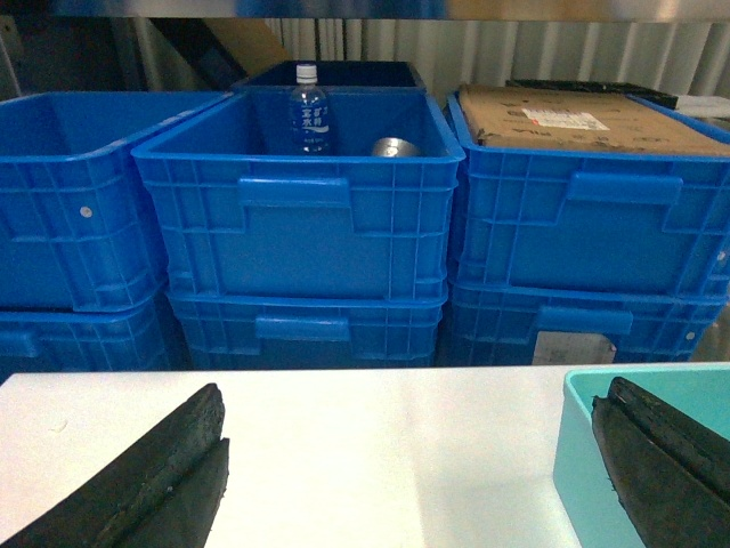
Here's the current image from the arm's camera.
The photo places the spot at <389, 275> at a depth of 48.6 cm.
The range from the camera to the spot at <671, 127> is 60.5 cm.
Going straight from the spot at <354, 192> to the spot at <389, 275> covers 9.8 cm.
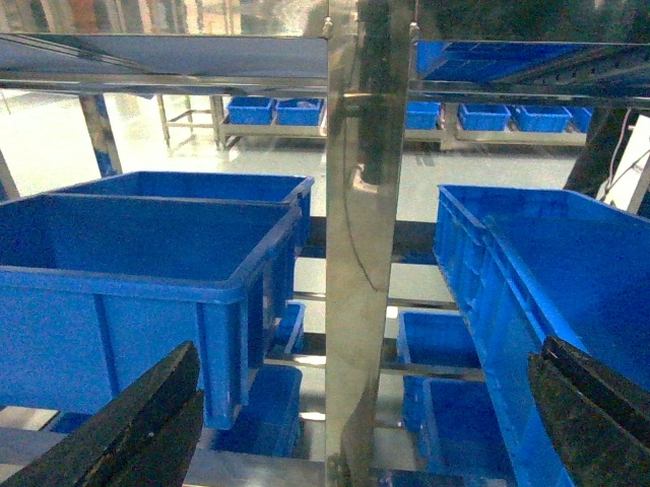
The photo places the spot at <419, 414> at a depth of 96.1 cm.
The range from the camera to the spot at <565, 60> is 41.2 cm.
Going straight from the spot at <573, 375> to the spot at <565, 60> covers 43.6 cm.
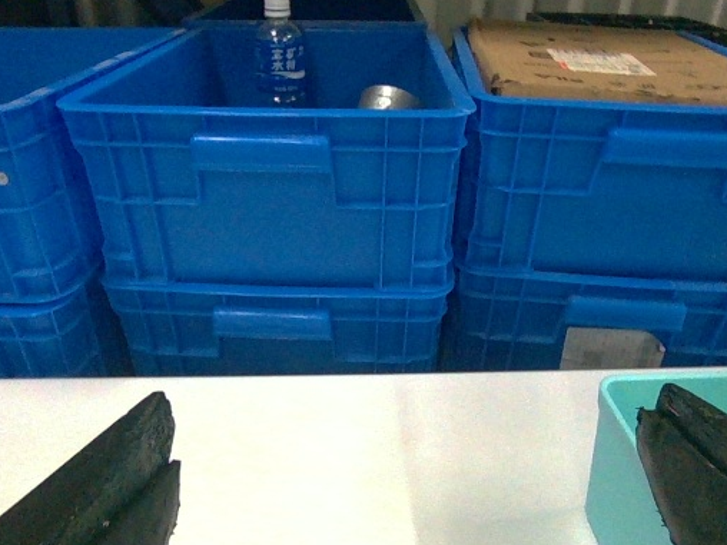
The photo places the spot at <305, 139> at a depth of 42.2 cm.
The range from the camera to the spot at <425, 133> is 43.0 cm.
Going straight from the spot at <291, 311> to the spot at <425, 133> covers 19.3 cm.
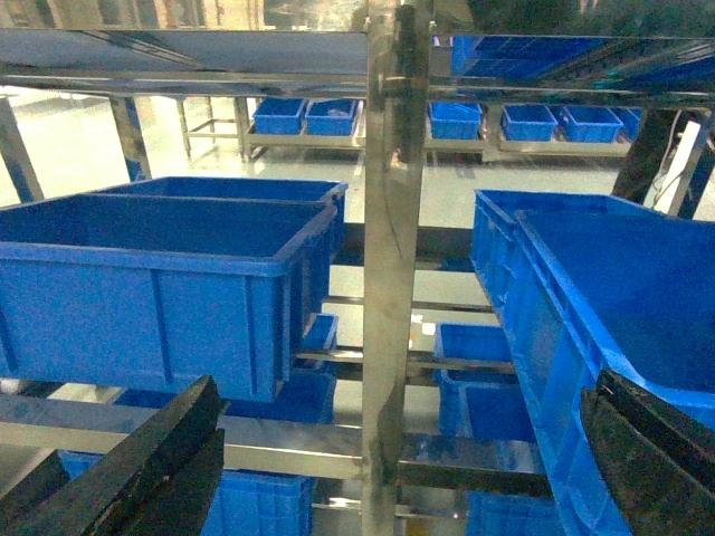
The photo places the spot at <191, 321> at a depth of 47.9 cm.
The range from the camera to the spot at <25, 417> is 49.3 cm.
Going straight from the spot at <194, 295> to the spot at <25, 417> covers 24.1 cm.
